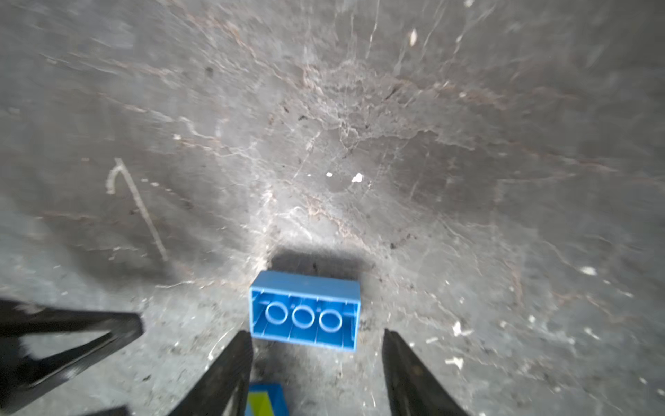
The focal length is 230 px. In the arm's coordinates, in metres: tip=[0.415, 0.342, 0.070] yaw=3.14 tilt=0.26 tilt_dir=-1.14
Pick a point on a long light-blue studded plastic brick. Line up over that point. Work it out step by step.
Long light-blue studded plastic brick: pixel (303, 309)
Spot straight below the gripper: (329, 287)
Error right in the image ≈ -0.015 m
Error up in the image ≈ -0.015 m
Image right, in the arm's axes = (cos(yaw), sin(yaw)) = (cos(3.14), sin(3.14)) = (-1.000, 0.002)
Image up, in the arm's axes = (-sin(yaw), cos(yaw)) = (-0.002, -1.000)
Move = error right × image right + error up × image up = -0.015 × (-1.000, 0.002) + (-0.015) × (-0.002, -1.000) = (0.015, 0.015) m
Goal = tip + move = (0.415, 0.342) + (0.015, 0.015) = (0.430, 0.357) m
Length of the move = √(0.015² + 0.015²) = 0.021 m
Lined up already (within 0.02 m)? 0.021 ≥ 0.02, so no
